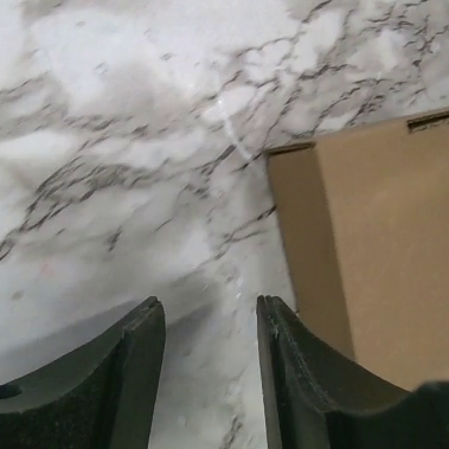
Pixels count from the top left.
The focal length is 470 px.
* **hand lateral shift for the box @ (422, 222):** Right 7 cm
* **depth of the box @ (422, 222):** 16 cm
